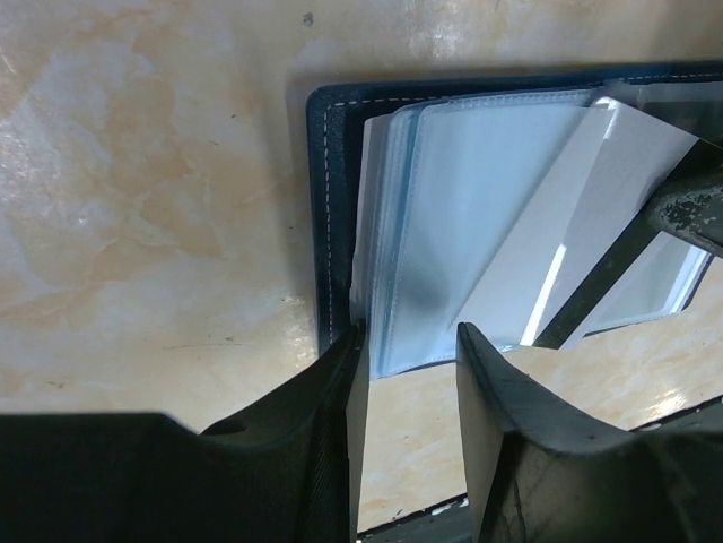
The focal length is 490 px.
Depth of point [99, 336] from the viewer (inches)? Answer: about 5.3 inches
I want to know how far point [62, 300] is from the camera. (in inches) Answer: about 4.9 inches
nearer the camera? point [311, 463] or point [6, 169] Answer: point [311, 463]
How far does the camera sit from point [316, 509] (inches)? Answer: about 2.7 inches
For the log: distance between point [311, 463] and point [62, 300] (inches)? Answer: about 3.5 inches
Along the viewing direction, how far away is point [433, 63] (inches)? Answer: about 4.4 inches
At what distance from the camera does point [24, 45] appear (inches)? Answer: about 3.6 inches
